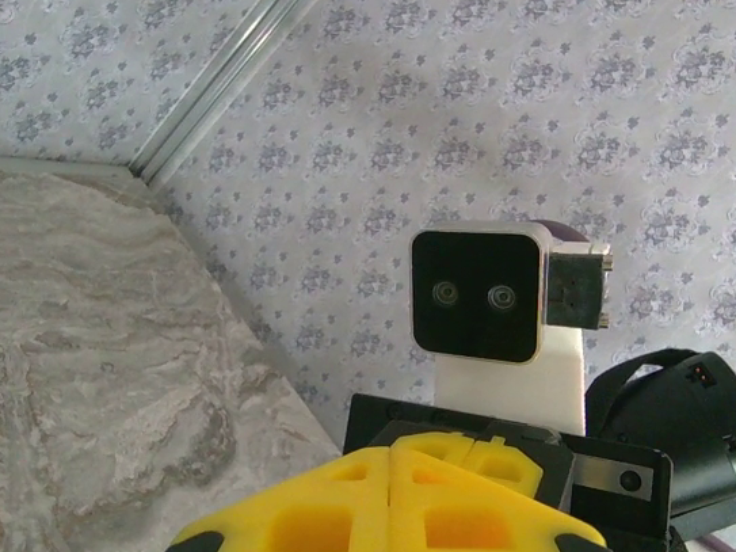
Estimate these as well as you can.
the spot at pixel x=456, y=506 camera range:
70 mm
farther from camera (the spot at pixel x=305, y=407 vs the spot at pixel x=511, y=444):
The spot at pixel x=305, y=407
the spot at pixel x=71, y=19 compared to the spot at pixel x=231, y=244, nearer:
The spot at pixel x=71, y=19
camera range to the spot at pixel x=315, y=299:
776 mm
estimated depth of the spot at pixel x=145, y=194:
773 mm
